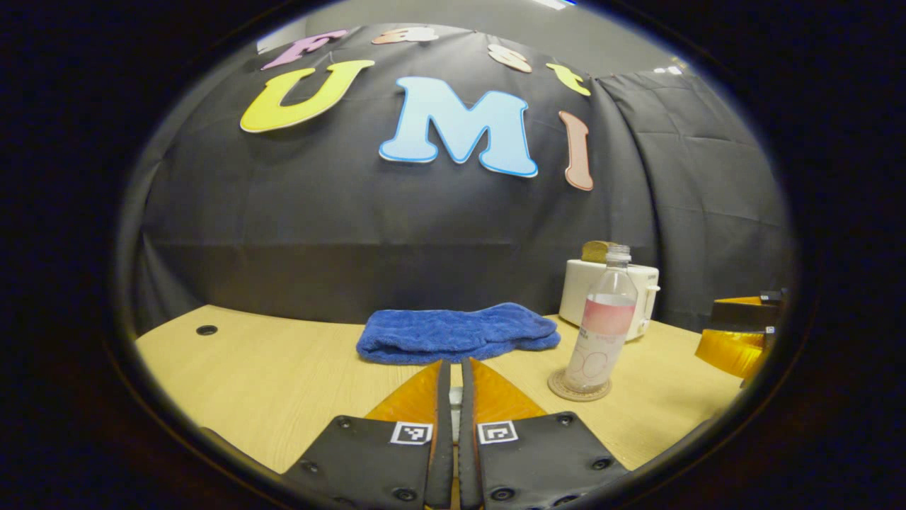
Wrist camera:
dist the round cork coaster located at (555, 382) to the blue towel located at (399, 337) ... 24.5 cm
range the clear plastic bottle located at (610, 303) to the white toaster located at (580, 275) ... 30.6 cm
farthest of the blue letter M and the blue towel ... the blue letter M
